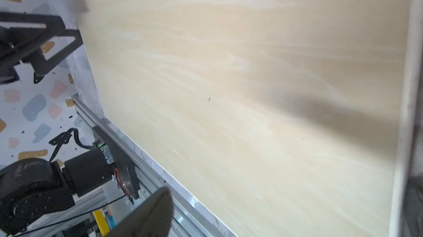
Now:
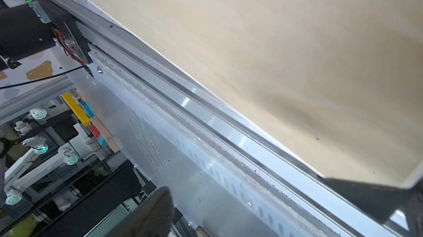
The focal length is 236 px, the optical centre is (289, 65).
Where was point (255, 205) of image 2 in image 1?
out of view
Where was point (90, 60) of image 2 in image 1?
[137, 196]
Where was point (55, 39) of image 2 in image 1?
[112, 175]
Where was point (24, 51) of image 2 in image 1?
[89, 187]
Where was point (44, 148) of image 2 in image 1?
out of view
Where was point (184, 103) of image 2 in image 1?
out of view
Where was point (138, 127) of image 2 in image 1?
out of view
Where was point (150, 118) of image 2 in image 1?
out of view
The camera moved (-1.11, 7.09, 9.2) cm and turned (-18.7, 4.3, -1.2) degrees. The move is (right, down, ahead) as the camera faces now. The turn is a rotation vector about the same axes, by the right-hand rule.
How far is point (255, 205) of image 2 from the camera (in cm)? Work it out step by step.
Match in image 1: out of view, so can't triangulate
Estimated depth ~ 21.6 cm
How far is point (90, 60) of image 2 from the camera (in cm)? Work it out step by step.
Match in image 1: (137, 196)
Lens distortion: small, but non-square pixels can throw off triangulation
Estimated depth ~ 32.2 cm
